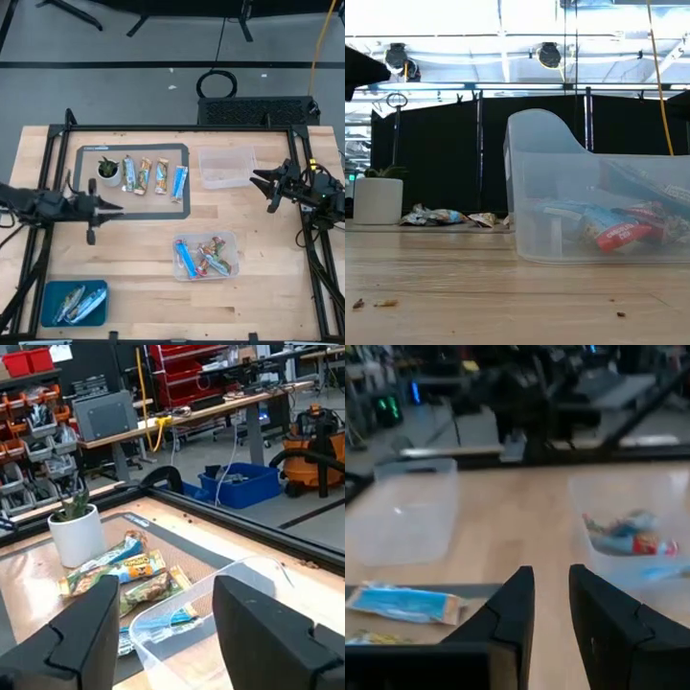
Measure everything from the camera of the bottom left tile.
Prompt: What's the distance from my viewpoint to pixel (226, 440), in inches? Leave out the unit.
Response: 178.8

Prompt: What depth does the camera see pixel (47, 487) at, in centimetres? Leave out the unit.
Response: 233.0

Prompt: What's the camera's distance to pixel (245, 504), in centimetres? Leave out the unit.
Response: 294.5

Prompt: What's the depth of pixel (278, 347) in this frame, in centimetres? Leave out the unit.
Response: 469.6

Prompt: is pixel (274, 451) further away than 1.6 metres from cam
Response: yes

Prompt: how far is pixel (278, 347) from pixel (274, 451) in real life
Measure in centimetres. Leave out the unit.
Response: 168.0

